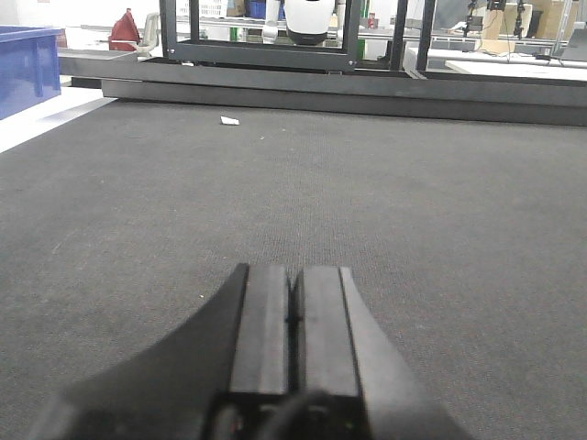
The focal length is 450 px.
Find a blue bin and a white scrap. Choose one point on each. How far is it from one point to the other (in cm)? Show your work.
Blue bin: pixel (27, 69), depth ≈ 88.8 cm
White scrap: pixel (230, 120), depth ≈ 84.4 cm
Offset in the image plane ≈ 41.2 cm
Depth offset = 88.8 - 84.4 = 4.4 cm
Total distance = sqrt(offset in the image plane^2 + depth offset^2) = sqrt(41.2^2 + 4.4^2) = 41.4 cm
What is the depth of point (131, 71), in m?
0.96
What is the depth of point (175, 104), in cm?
97.2
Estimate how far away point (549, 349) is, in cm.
31.4
